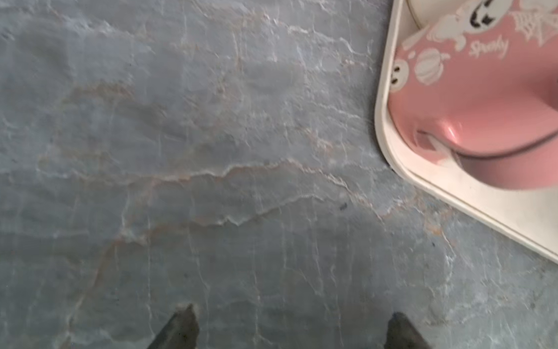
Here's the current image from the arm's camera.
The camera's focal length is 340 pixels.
How far off is the surface at (489, 86) from the surface at (438, 115) (centimetres)?
3.1cm

How far away from the viewer does the surface at (406, 345) sit (centimetres)?
8.2cm

With the surface at (242, 238) as zero, what's the depth of the surface at (385, 243) (centimetres)?
4.0cm

How far from the camera would you say the surface at (438, 115) is (centimetres)?
17.7cm

Say how far the surface at (377, 46) is from the surface at (406, 345). Measure in centimetres.
18.4cm

Say the depth of the surface at (489, 86). Measure in centimetres.
14.9cm

Guess how far the surface at (377, 46) is from the lens. Measure in centimetres.
21.8cm

What's the distance between the surface at (47, 192) and the surface at (242, 238) (centimetres)?
7.8cm

